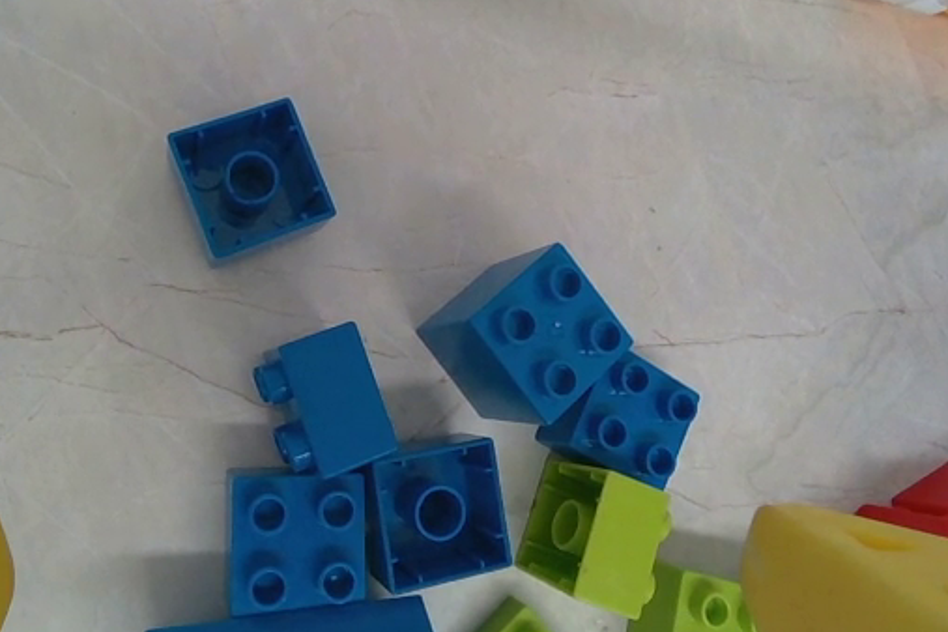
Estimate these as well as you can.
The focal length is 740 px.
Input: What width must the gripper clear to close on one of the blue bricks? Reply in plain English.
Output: Something like 1.2 inches.
